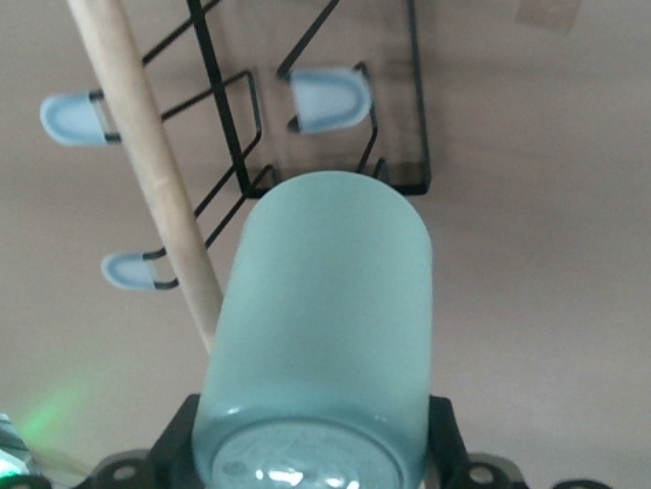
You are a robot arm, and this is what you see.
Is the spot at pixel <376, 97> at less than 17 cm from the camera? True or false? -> False
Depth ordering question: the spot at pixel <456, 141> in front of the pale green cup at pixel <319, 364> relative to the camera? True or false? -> False
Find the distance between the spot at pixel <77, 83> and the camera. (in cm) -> 37.7 cm
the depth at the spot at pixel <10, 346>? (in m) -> 0.597 m
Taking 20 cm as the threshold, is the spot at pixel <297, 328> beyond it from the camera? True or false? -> False
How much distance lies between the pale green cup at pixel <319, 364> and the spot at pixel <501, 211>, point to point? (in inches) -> 9.9 in
